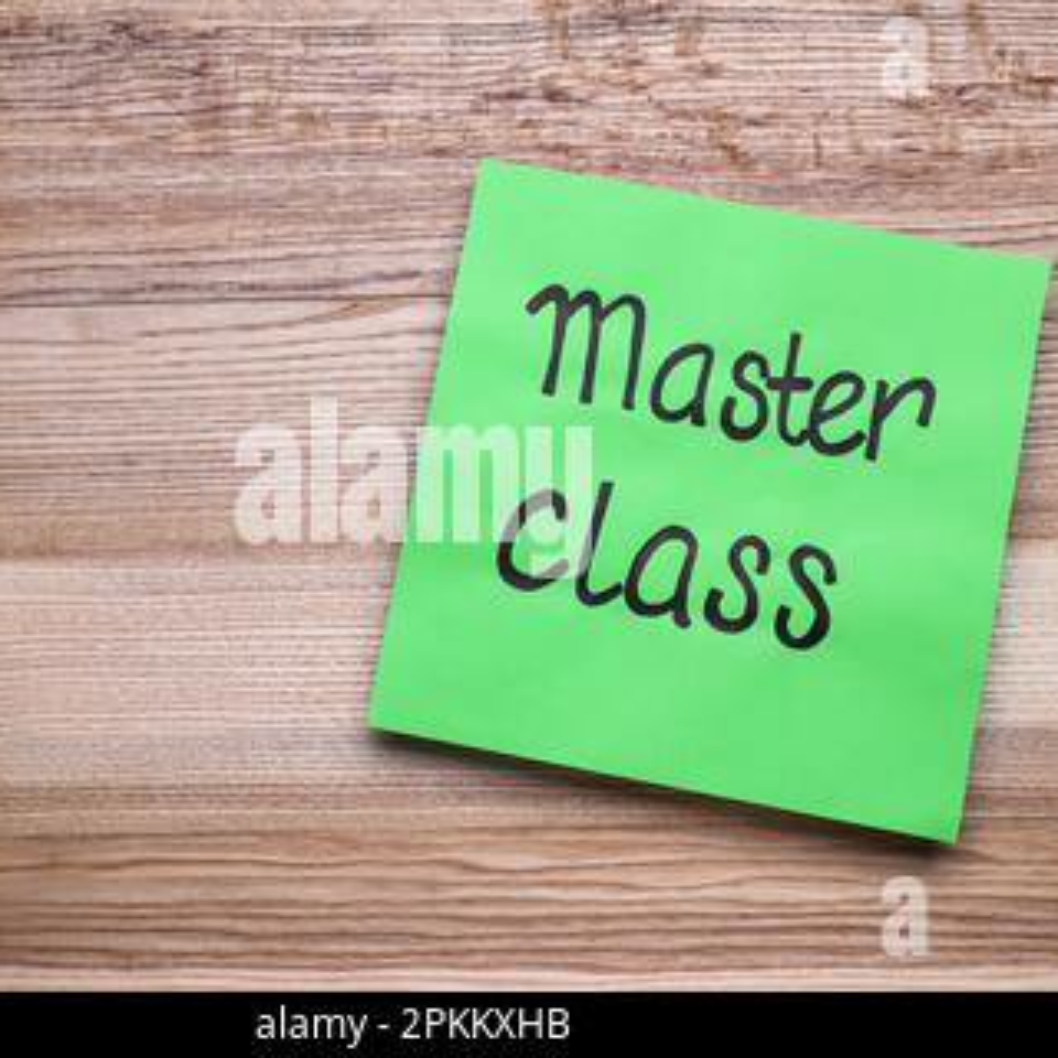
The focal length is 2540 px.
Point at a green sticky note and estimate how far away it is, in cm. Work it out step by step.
Position in the image: (715, 500)
Opposite edges: (451, 315), (980, 686)
Size in the image = sqrt((980 - 451)**2 + (686 - 315)**2) = 646 px
True size ~ 8.5 cm
Distance from the camera = focal length * true size / size in the image = 2540 * 8.5 / 646 = 33.4 cm
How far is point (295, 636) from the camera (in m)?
0.336
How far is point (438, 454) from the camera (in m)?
0.334
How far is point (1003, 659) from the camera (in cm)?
33.4
